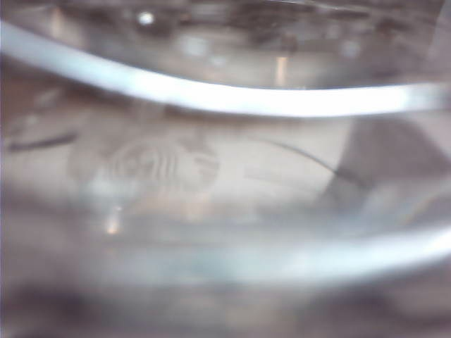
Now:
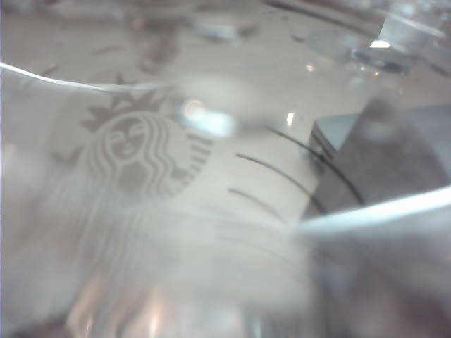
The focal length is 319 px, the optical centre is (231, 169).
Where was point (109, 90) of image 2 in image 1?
out of view
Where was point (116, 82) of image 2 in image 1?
out of view
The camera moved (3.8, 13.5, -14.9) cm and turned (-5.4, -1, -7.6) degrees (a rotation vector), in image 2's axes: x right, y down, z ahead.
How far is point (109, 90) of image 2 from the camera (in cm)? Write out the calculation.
Same point in image 1: out of view, so can't triangulate
Estimated depth ~ 22.5 cm
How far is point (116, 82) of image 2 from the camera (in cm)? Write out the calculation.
Same point in image 1: out of view, so can't triangulate
Estimated depth ~ 23.4 cm
